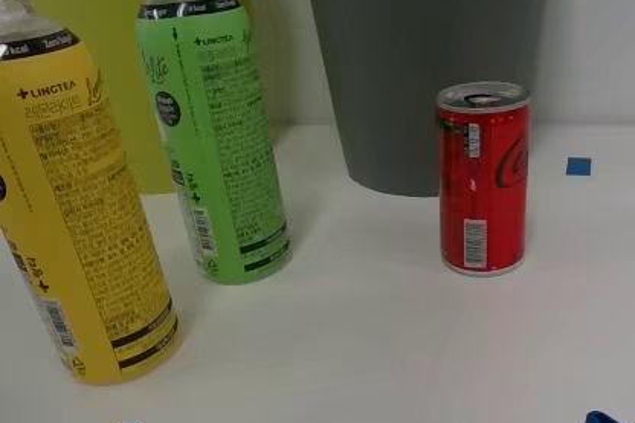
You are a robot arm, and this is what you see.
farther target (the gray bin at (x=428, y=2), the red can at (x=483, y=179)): the gray bin
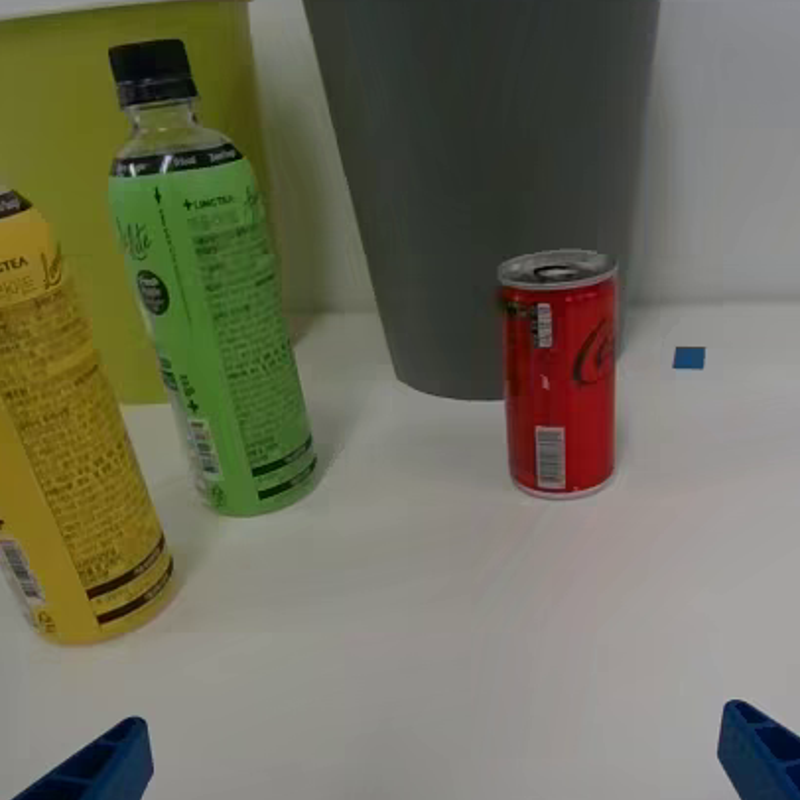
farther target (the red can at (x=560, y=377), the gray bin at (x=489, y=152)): the gray bin
